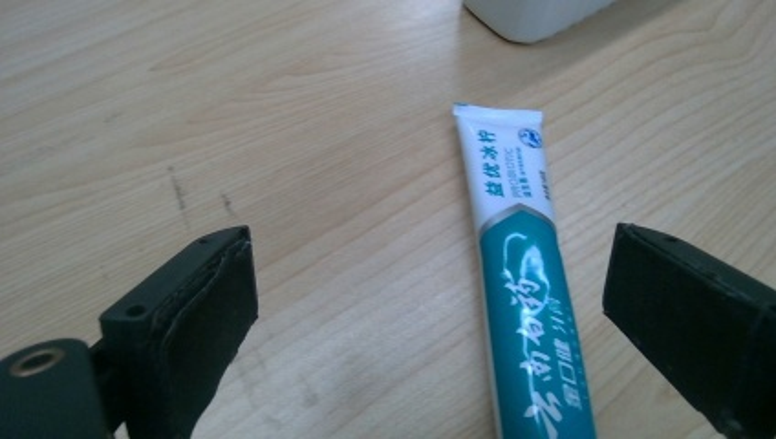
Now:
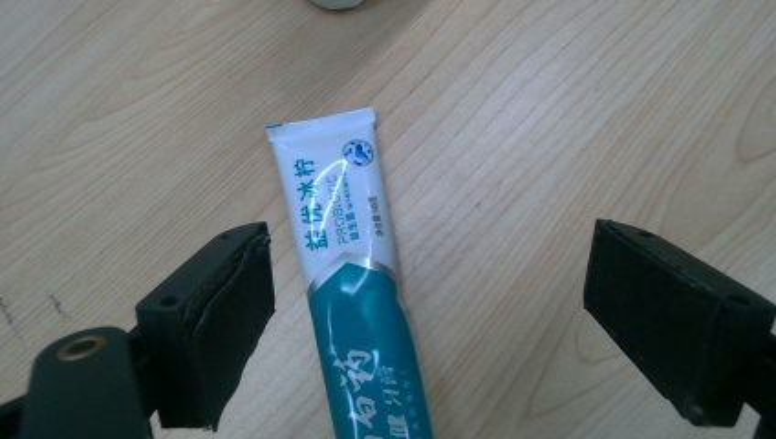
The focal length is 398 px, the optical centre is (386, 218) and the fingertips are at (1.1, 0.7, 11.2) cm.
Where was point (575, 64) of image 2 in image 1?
[715, 119]
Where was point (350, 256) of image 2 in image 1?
[524, 207]
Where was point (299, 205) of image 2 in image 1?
[481, 162]
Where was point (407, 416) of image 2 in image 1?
[570, 344]
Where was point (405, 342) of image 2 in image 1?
[565, 288]
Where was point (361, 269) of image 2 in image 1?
[534, 219]
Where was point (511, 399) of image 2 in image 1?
[650, 374]
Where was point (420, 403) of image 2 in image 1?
[577, 341]
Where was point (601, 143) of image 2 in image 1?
[738, 180]
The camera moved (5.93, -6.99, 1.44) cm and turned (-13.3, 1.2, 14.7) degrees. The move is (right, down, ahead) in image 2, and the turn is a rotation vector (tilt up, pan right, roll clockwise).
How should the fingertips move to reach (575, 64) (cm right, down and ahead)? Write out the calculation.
Match in image 1: (715, 119)
Lens distortion: small
With the camera's turn undone = (715, 119) rotated by (13.3, -1.2, -14.7) degrees = (687, -75)
Shift in y = -75 - 64 = -139 px
Pixels from centre = -75 - 218 = -293 px
Depth = (focal length * move down - pixels from centre * move ahead) / shift = (398 * (-6.99) - (-293) * 1.44) / (-139) = (-2782.02 - (-421.92)) / (-139) = -2360.1 / (-139) = 17.0 cm
Right of the camera = (x - centre x) * depth / focal length = (575 - 386) * 17.0 / 398 = 8.1 cm
Down from the camera = (y - centre y) * depth / focal length = (64 - 218) * 17.0 / 398 = -6.6 cm
From the fingertips = (right, down, depth) - fingertips = (8.1, -6.6, 17.0) - (1.1, 0.7, 11.2) = (7.0, -7.3, 5.8) cm
Would the fingertips close on that exact spot? no
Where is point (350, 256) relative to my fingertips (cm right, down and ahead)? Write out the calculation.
Match in image 1: (524, 207)
Lens distortion: small
With the camera's turn undone = (524, 207) rotated by (13.3, -1.2, -14.7) degrees = (501, 78)
Shift in y = 78 - 256 = -178 px
Pixels from centre = 78 - 218 = -140 px
Depth = (focal length * move down - pixels from centre * move ahead) / shift = (398 * (-6.99) - (-140) * 1.44) / (-178) = (-2782.02 - (-201.6)) / (-178) = -2580.42 / (-178) = 14.5 cm
Right of the camera = (x - centre x) * depth / focal length = (350 - 386) * 14.5 / 398 = -1.3 cm
Down from the camera = (y - centre y) * depth / focal length = (256 - 218) * 14.5 / 398 = 1.4 cm
From the fingertips = (right, down, depth) - fingertips = (-1.3, 1.4, 14.5) - (1.1, 0.7, 11.2) = (-2.4, 0.7, 3.3) cm
Would the fingertips close on that exact spot? no
